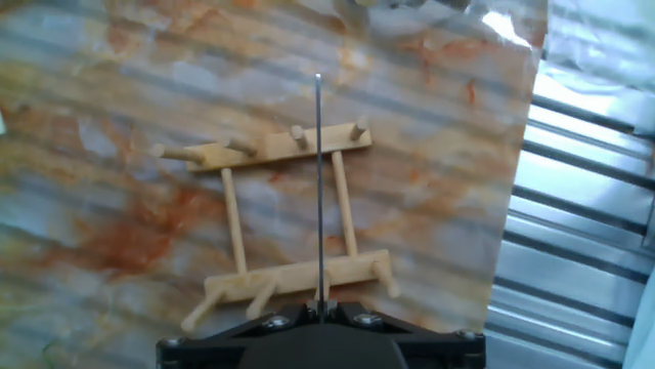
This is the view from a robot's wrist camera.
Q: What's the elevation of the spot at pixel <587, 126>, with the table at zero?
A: about 0.000 m
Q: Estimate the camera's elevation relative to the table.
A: about 0.392 m
